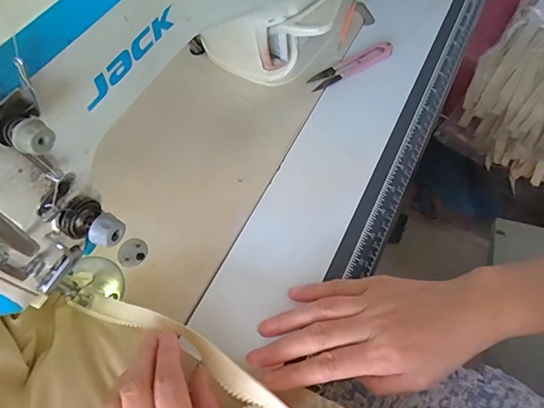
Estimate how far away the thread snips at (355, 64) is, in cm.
46.2
